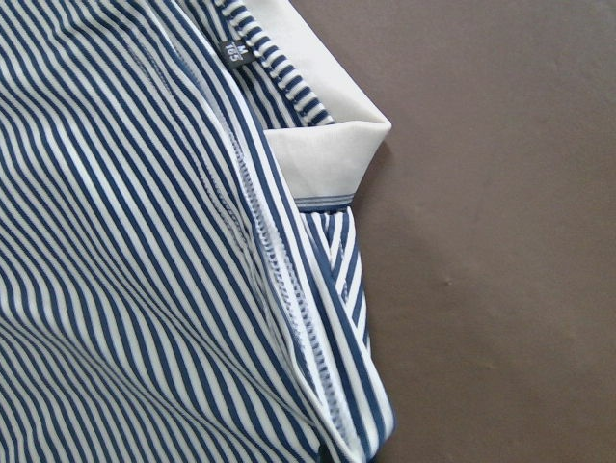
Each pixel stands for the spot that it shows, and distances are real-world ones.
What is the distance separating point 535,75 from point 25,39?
0.855ft

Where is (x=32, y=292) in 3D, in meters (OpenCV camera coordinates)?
(-0.142, 0.031, 0.229)

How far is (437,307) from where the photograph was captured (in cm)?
20.2

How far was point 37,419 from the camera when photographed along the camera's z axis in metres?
0.229

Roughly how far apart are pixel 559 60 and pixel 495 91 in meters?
0.032

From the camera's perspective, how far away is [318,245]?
0.194 meters

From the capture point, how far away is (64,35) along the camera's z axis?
0.762ft

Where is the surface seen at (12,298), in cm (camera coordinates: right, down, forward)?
(-15.3, 3.5, 23.0)

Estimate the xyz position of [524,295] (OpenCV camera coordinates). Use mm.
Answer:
(96, 28, 197)

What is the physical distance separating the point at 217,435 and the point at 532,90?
213mm

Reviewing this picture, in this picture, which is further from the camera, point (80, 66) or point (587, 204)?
point (80, 66)

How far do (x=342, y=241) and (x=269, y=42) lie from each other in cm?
10.2

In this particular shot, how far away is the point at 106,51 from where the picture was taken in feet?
0.742

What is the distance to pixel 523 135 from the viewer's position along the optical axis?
0.204m

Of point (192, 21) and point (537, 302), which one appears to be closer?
point (537, 302)

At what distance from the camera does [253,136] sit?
7.73 inches

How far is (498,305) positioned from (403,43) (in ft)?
0.429

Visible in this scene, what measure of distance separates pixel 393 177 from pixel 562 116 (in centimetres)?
8.1

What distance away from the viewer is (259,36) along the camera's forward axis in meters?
0.216

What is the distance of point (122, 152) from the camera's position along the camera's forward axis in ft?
0.719

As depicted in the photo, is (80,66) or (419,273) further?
(80,66)
